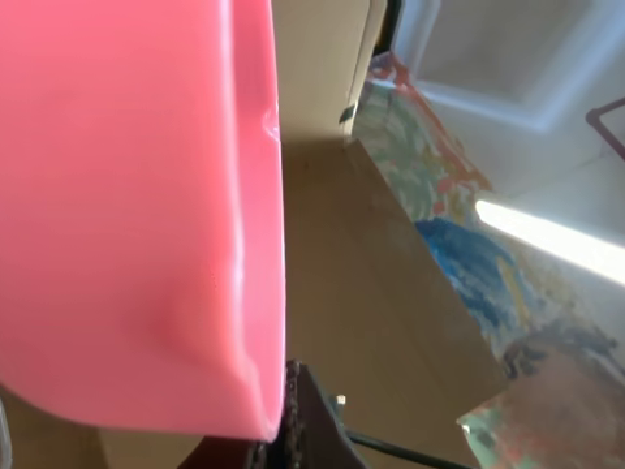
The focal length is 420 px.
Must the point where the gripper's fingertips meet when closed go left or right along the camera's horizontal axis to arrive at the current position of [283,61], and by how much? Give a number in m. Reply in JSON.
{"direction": "left", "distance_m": 0.046}

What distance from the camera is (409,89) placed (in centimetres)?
309.7

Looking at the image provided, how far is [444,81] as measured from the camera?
2856mm

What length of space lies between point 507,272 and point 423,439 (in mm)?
2160

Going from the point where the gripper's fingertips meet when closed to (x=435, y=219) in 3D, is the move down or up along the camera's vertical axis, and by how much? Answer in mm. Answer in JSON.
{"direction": "up", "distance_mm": 131}

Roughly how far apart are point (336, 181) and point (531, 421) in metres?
2.278

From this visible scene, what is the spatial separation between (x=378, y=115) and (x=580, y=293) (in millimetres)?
1733

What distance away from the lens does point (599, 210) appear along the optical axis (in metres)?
2.286

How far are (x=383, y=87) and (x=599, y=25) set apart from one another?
4.299ft

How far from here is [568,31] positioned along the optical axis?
2196 millimetres

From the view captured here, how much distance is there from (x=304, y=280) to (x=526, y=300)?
2261mm

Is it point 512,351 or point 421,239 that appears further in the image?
point 512,351

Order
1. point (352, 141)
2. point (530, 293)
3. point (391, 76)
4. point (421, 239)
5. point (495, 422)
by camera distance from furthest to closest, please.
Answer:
1. point (391, 76)
2. point (530, 293)
3. point (495, 422)
4. point (352, 141)
5. point (421, 239)

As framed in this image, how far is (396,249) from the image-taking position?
976 millimetres

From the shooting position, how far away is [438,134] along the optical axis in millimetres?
2991

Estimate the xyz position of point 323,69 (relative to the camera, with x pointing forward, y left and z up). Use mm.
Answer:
(817, -20, 317)

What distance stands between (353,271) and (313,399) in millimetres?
882

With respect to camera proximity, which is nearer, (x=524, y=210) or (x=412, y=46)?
(x=524, y=210)

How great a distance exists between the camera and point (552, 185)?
2.454 m

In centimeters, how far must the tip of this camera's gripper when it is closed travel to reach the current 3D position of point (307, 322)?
82.4

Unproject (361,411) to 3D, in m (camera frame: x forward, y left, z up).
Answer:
(0.856, -0.097, -0.356)

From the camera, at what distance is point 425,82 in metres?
2.959

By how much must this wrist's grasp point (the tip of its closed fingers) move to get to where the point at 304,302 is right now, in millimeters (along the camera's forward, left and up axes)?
(822, 12, -114)

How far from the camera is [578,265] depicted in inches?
90.99

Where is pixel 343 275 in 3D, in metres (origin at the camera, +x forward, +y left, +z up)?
(0.945, -0.066, -0.091)

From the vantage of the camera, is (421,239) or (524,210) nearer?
(421,239)

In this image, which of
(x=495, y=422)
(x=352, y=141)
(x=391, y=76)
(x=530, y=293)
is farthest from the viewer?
(x=391, y=76)
